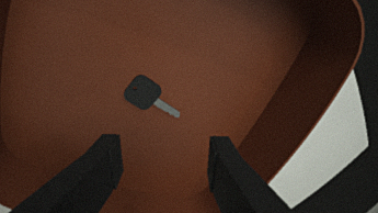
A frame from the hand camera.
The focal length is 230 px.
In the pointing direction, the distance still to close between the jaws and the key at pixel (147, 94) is 9 centimeters.
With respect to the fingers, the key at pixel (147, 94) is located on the left.
